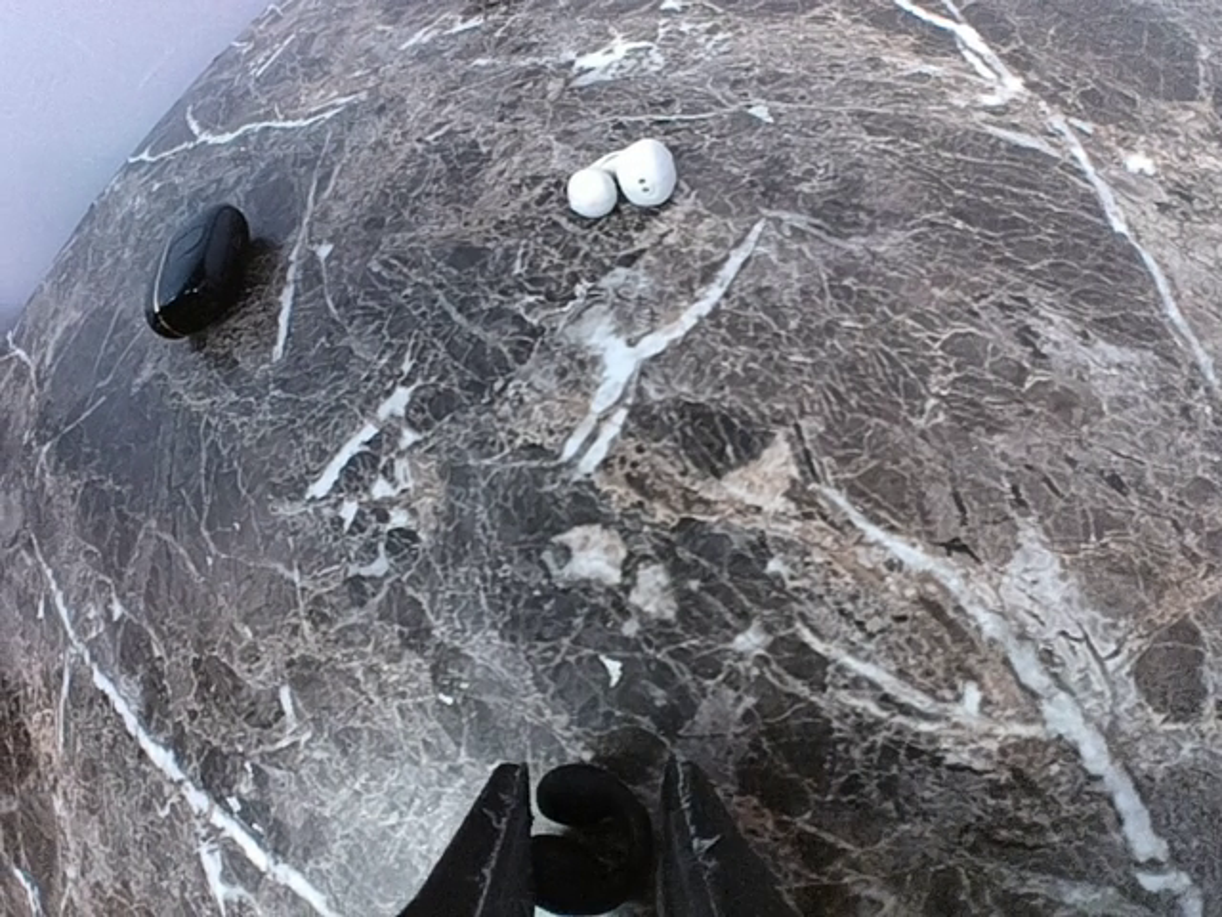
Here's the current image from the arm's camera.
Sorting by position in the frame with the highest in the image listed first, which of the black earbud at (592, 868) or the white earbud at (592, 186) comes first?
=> the white earbud
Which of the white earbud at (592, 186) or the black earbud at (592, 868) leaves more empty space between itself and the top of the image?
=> the black earbud
